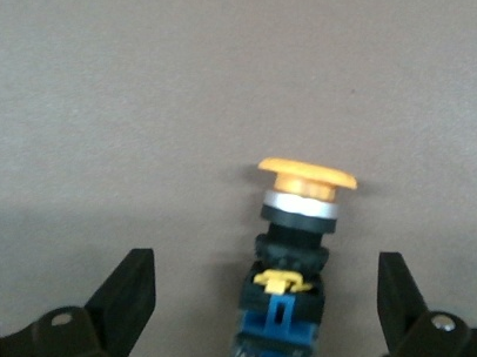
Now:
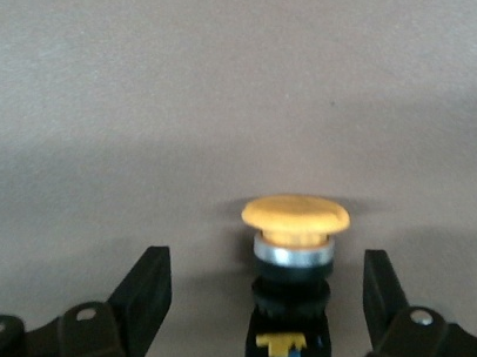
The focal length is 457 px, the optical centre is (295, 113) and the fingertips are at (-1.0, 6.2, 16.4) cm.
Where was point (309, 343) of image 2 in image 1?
[305, 286]
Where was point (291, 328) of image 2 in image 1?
[291, 270]
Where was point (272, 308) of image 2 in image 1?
[273, 254]
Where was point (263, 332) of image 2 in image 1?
[263, 271]
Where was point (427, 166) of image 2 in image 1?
[434, 160]
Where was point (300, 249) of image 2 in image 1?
[308, 198]
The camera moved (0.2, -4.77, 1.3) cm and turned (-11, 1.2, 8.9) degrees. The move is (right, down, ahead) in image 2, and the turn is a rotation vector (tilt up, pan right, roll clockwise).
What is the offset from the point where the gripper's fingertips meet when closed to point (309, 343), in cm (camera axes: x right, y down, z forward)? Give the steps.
In image 1: (305, 286)
Lens distortion: small
Without the rotation = (305, 286) rotated by (11, -1.2, -8.9) degrees = (314, 189)
Parallax in y = 189 - 343 = -154 px
Pixels from centre = 189 - 113 = 76 px
Depth = (focal length * move down - pixels from centre * move ahead) / parallax = (457 * (-4.77) - 76 * 1.3) / (-154) = (-2179.89 - 98.8) / (-154) = -2278.69 / (-154) = 14.8 cm
Right of the camera = (x - centre x) * depth / focal length = (309 - 295) * 14.8 / 457 = 0.5 cm
Down from the camera = (y - centre y) * depth / focal length = (343 - 113) * 14.8 / 457 = 7.4 cm
From the fingertips = (right, down, depth) - fingertips = (0.5, 7.4, 14.8) - (-1.0, 6.2, 16.4) = (1.5, 1.2, -1.6) cm
Would closing now pinch that exact spot? maybe
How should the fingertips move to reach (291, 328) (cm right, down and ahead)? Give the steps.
In image 1: (291, 270)
Lens distortion: small
Without the rotation = (291, 270) rotated by (11, -1.2, -8.9) degrees = (298, 177)
Parallax in y = 177 - 328 = -151 px
Pixels from centre = 177 - 113 = 64 px
Depth = (focal length * move down - pixels from centre * move ahead) / parallax = (457 * (-4.77) - 64 * 1.3) / (-151) = (-2179.89 - 83.2) / (-151) = -2263.09 / (-151) = 15.0 cm
Right of the camera = (x - centre x) * depth / focal length = (291 - 295) * 15.0 / 457 = -0.1 cm
Down from the camera = (y - centre y) * depth / focal length = (328 - 113) * 15.0 / 457 = 7.1 cm
From the fingertips = (right, down, depth) - fingertips = (-0.1, 7.1, 15.0) - (-1.0, 6.2, 16.4) = (0.9, 0.9, -1.4) cm
Would closing now pinch that exact spot? yes
